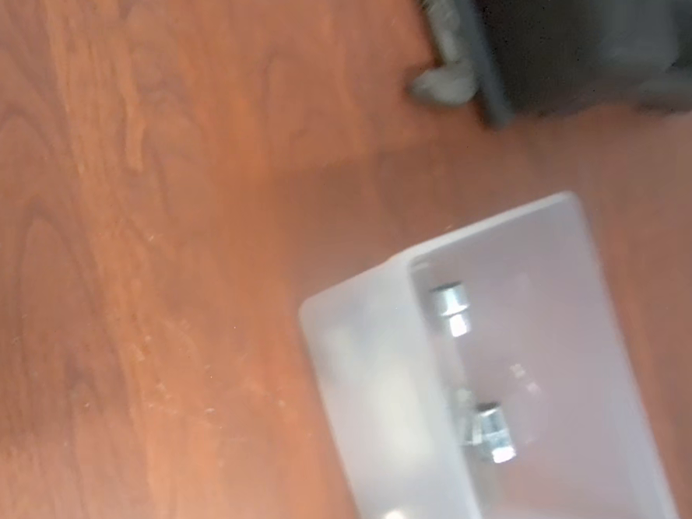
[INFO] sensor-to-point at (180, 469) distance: 8 inches
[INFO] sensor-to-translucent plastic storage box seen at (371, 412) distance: 9 inches
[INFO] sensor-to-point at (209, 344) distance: 8 inches
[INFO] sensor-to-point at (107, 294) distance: 7 inches
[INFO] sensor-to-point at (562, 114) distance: 15 inches
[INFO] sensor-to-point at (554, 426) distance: 11 inches
